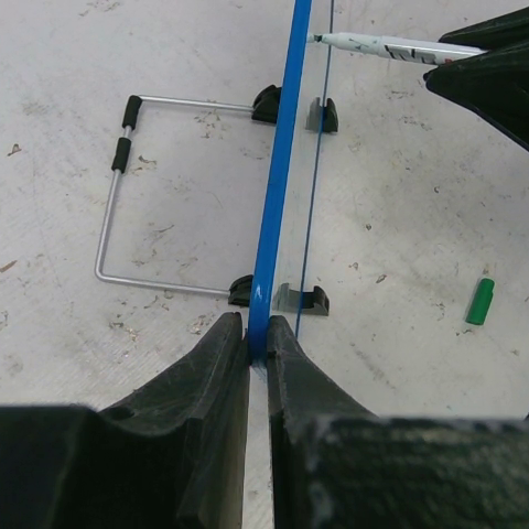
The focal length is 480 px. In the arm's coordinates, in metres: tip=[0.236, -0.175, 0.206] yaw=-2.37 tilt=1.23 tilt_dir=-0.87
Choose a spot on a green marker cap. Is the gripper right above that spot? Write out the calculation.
Green marker cap: at (479, 299)
Spot straight below the gripper: (255, 324)
Offset right in the picture ≈ 0.217 m
Offset up in the picture ≈ 0.075 m
Picture right, in the arm's axes = (cos(yaw), sin(yaw)) = (cos(-2.37), sin(-2.37)) = (-0.717, -0.697)
Picture up, in the arm's axes = (-sin(yaw), cos(yaw)) = (0.697, -0.717)
Move = offset right × picture right + offset up × picture up = 0.217 × (-0.717, -0.697) + 0.075 × (0.697, -0.717) = (-0.103, -0.205) m
Goal = tip + move = (0.236, -0.175) + (-0.103, -0.205) = (0.133, -0.380) m
Length of the move = √((-0.103)² + (-0.205)²) = 0.229 m
Lined up (within 0.02 m)? 0.229 ≥ 0.02, so no
